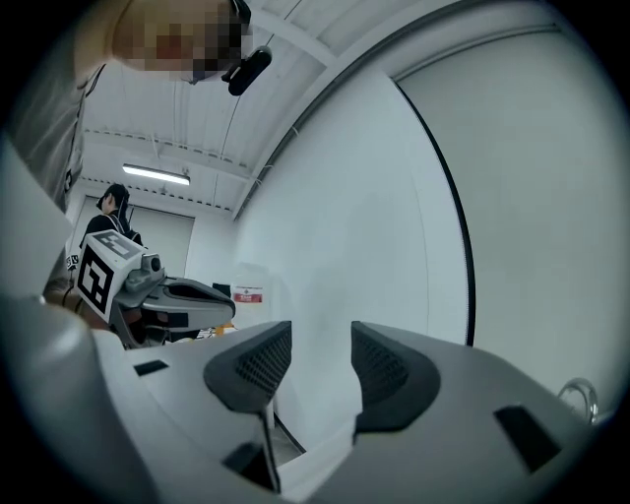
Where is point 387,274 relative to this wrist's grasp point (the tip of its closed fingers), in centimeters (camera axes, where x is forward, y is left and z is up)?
(31.9, -22.1, -1.7)

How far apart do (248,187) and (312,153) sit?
64.25 inches

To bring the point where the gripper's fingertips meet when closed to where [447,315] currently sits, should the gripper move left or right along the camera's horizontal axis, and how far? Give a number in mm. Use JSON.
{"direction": "right", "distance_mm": 319}

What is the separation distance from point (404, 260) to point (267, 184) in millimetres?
1840

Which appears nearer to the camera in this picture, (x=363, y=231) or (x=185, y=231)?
(x=363, y=231)

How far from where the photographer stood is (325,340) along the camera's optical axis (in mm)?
573

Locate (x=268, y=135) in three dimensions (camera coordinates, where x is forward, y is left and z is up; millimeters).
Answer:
(1415, 558, 1331)

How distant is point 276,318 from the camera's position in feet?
3.111

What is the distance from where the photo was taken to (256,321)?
0.882 metres

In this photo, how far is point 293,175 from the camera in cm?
111.9

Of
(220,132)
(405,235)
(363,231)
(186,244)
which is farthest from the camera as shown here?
(186,244)

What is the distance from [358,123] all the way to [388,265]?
2.396ft

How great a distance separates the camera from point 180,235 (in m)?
2.711

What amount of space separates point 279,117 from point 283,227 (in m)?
1.206

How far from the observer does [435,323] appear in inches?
11.39

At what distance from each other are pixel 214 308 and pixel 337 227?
562mm

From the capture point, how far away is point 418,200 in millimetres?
373

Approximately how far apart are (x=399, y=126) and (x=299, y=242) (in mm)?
744

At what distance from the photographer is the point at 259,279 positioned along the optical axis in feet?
3.059

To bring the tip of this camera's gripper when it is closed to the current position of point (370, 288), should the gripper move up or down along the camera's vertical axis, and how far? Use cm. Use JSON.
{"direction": "down", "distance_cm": 7.1}

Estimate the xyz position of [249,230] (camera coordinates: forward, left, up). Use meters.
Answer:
(2.045, 0.978, 0.293)

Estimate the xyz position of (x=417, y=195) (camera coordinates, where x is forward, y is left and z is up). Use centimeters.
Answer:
(37.6, -29.8, 16.4)

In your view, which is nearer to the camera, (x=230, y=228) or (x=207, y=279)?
(x=207, y=279)

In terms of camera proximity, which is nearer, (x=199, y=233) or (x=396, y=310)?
(x=396, y=310)

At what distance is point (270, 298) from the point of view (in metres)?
1.071

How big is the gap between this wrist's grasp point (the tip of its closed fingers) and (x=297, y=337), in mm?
744

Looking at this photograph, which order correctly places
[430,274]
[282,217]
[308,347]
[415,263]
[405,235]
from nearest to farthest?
1. [430,274]
2. [415,263]
3. [405,235]
4. [308,347]
5. [282,217]
